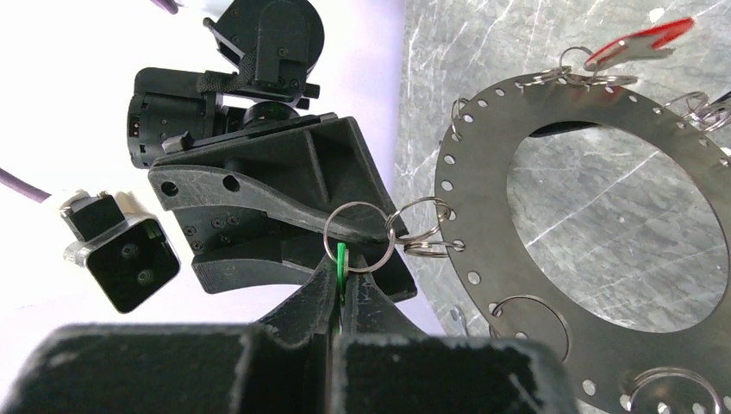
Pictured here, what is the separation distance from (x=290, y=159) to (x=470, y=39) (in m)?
0.394

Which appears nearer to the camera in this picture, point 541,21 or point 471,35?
point 541,21

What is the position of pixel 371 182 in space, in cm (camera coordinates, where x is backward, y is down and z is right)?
(-15.7, -1.1, 0.3)

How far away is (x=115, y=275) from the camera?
192 millimetres

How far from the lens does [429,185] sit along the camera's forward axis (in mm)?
687

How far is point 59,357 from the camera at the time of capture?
0.106 feet

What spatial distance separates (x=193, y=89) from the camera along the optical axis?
0.249 m

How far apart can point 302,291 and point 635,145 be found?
318 millimetres

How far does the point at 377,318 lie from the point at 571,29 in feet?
1.183

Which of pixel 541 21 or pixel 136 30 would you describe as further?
pixel 136 30

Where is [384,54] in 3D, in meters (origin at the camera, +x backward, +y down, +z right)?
(-0.729, -0.303, 0.040)

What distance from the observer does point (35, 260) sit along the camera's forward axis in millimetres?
712

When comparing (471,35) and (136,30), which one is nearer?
(471,35)

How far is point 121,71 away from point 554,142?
0.647m

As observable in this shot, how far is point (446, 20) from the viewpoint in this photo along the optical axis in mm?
515

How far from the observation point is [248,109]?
0.883ft

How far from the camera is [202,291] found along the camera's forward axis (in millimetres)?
817
